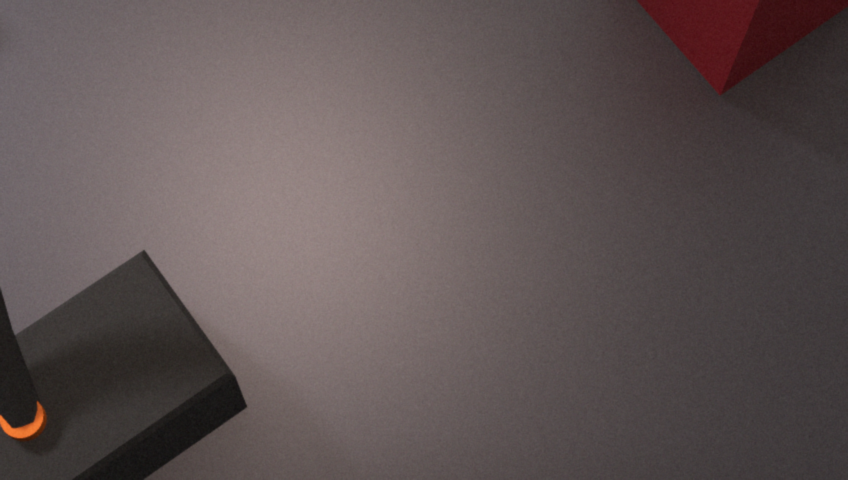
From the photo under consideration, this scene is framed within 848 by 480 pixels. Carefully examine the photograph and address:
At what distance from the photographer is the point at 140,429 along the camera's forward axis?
538 millimetres

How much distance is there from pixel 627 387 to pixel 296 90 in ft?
0.56

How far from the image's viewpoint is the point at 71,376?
54.4 cm

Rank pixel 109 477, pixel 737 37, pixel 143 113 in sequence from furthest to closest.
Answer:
pixel 143 113 > pixel 737 37 > pixel 109 477

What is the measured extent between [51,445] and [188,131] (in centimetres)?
14.4

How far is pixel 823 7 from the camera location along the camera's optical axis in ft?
2.03

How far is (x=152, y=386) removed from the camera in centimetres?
54.3

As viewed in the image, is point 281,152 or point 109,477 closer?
point 109,477

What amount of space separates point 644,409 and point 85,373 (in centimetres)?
19.7

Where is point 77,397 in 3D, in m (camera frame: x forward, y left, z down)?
(0.542, 0.114, 0.052)

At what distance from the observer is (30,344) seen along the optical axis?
54.8 cm

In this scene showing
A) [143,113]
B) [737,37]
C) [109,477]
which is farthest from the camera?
[143,113]

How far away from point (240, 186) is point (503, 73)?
0.362 ft

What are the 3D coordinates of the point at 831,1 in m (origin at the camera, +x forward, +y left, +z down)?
(0.620, -0.154, -0.090)

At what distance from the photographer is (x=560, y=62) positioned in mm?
636

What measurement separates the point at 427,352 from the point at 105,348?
118mm

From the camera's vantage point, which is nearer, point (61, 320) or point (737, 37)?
point (61, 320)

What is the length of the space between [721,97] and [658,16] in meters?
0.04

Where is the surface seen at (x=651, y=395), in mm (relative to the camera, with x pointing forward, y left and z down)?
(591, -82, 56)

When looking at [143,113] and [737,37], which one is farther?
[143,113]

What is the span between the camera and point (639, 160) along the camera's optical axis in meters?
0.62

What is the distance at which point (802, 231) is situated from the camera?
61.2 centimetres

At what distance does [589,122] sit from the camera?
2.058 ft
